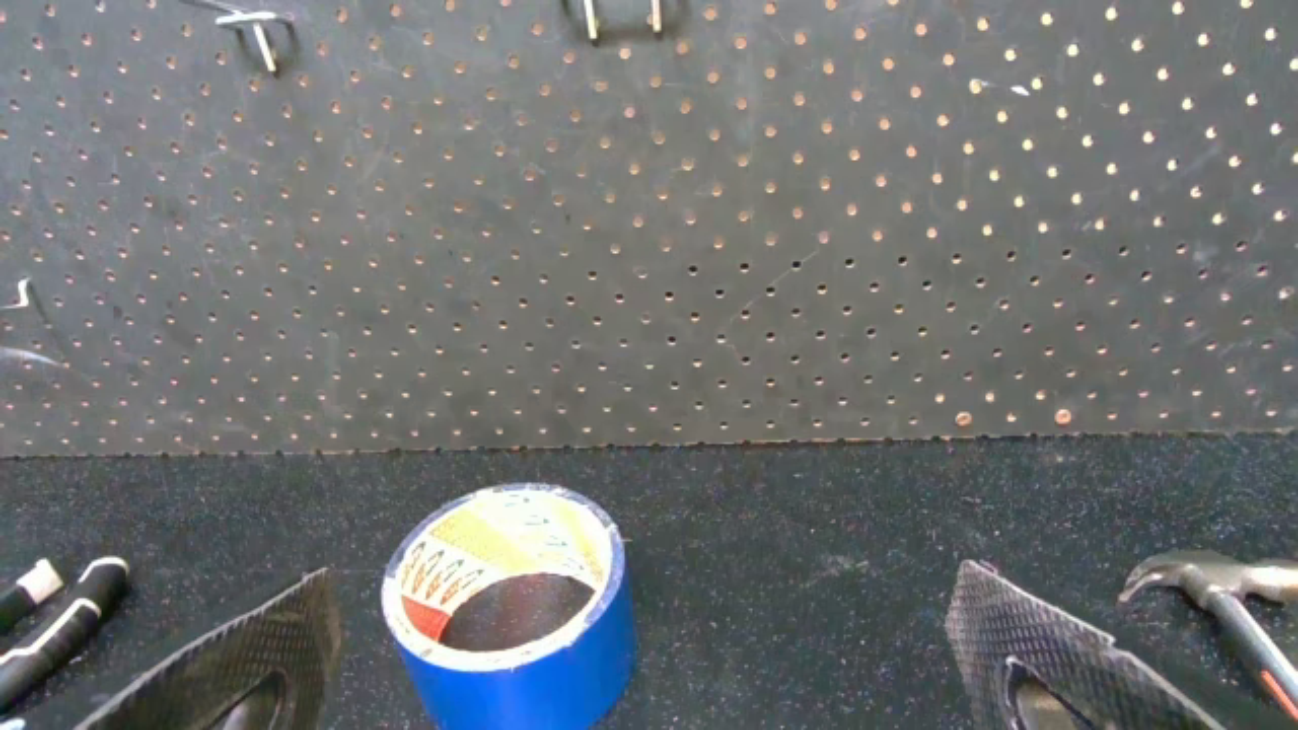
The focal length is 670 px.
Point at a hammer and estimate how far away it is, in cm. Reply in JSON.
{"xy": [1213, 578], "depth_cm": 25.4}
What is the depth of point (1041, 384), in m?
0.340
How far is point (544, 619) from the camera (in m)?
0.281
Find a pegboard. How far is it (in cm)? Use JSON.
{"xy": [826, 220], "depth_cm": 31.6}
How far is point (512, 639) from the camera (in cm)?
27.3
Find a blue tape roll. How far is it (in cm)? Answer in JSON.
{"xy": [548, 686], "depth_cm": 21.7}
